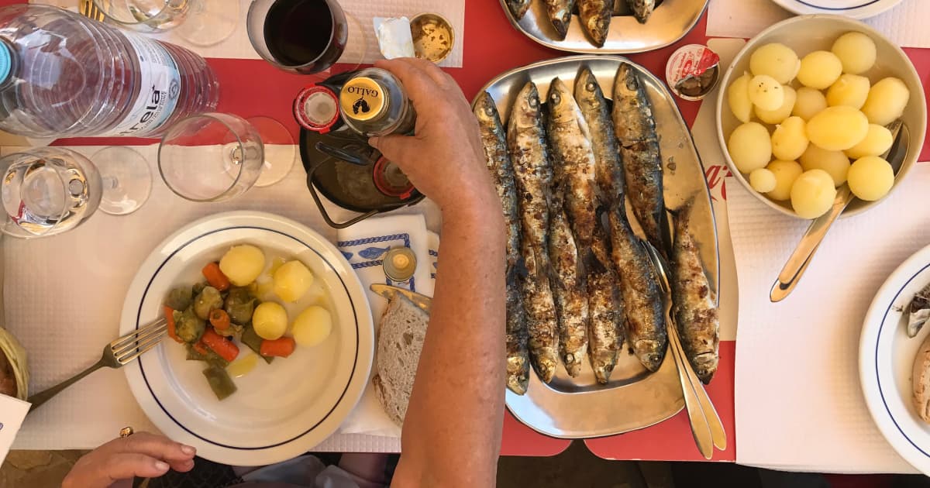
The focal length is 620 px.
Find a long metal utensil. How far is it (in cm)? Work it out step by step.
Position in the image: (828, 219)
Opposite edges: (769, 297), (907, 128)
Apparent size = √((907 − 769)² + (297 − 128)²) = 218 px
True size ≈ 21.2 cm
Depth = focal length × true size ÷ apparent size = 620 × 21.2 ÷ 218 = 60.3 cm
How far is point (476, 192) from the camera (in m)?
0.48
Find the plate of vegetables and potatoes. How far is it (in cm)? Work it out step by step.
Position in the image: (250, 338)
Opposite edges: (218, 214), (280, 459)
Apparent size = √((280 − 218)² + (459 − 214)²) = 253 px
True size ≈ 24.6 cm
Depth = focal length × true size ÷ apparent size = 620 × 24.6 ÷ 253 = 60.3 cm
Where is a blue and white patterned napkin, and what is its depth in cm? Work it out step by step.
Position in the image: (369, 273)
Opposite edges: (367, 432), (394, 217)
Apparent size = √((394 − 367)² + (432 − 217)²) = 217 px
True size ≈ 21.6 cm
Depth = focal length × true size ÷ apparent size = 620 × 21.6 ÷ 217 = 61.7 cm
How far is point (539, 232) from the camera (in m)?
0.60
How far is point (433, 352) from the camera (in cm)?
49.9
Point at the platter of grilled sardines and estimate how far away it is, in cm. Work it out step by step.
Position in the image: (592, 242)
Opposite edges: (581, 56), (618, 432)
Apparent size = √((618 − 581)² + (432 − 56)²) = 378 px
True size ≈ 37.1 cm
Depth = focal length × true size ÷ apparent size = 620 × 37.1 ÷ 378 = 60.9 cm
